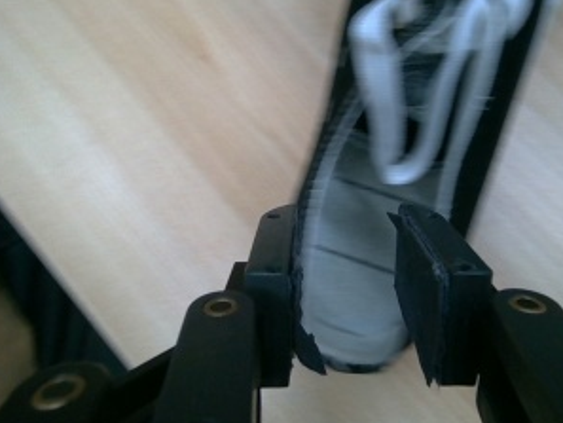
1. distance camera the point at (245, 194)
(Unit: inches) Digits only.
7.5
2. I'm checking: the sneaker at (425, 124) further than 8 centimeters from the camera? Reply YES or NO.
YES.
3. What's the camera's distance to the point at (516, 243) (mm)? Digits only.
177
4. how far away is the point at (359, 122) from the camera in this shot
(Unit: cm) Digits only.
14.1
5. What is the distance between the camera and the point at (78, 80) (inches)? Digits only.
8.1
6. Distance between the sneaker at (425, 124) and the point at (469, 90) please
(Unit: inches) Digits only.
0.7
